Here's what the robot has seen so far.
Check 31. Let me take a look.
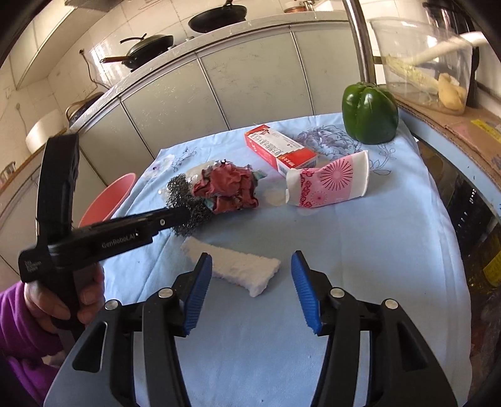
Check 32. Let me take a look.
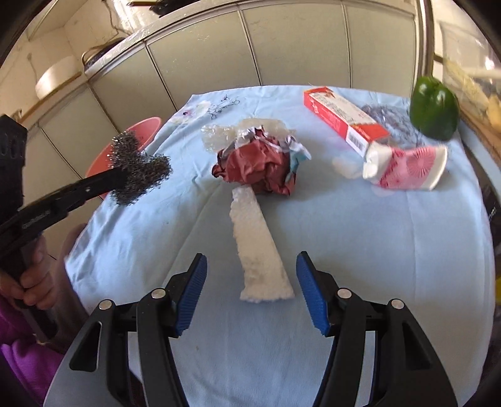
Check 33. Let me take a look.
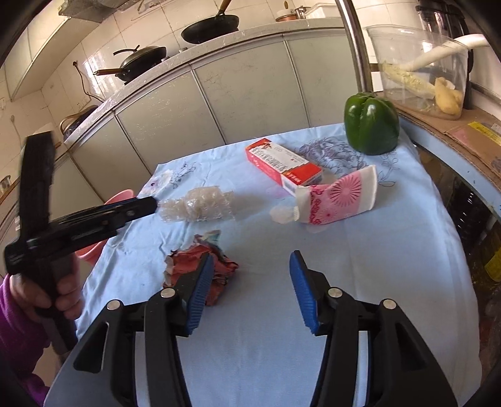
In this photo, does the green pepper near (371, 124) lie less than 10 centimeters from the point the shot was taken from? No
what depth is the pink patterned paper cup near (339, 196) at From the lens, the pink patterned paper cup near (339, 196) is about 16 centimeters away.
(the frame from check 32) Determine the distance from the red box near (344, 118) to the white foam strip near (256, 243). The white foam strip near (256, 243) lies at a distance from the red box near (344, 118) of about 17 centimeters.
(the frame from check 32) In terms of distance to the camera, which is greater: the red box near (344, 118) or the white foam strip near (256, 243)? Given the red box near (344, 118) and the white foam strip near (256, 243), the farther one from the lens is the red box.
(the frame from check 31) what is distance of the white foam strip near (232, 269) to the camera The white foam strip near (232, 269) is at a depth of 16 centimeters.
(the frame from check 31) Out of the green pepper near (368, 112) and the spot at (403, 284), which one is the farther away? Measured from the camera, the farther of the green pepper near (368, 112) and the spot at (403, 284) is the green pepper near (368, 112).
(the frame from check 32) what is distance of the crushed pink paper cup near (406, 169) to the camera The distance from the camera to the crushed pink paper cup near (406, 169) is 13 centimeters.
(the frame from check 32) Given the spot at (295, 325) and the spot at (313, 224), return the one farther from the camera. Of the spot at (295, 325) and the spot at (313, 224), the more remote from the camera is the spot at (313, 224).
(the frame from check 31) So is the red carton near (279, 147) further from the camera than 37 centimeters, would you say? No
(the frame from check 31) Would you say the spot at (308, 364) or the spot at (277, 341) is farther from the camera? Between the spot at (308, 364) and the spot at (277, 341), the one lying at greater depth is the spot at (277, 341).
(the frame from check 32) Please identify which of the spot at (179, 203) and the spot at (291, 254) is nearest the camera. When the spot at (179, 203) and the spot at (291, 254) are compared by distance to the camera, the closer is the spot at (291, 254).
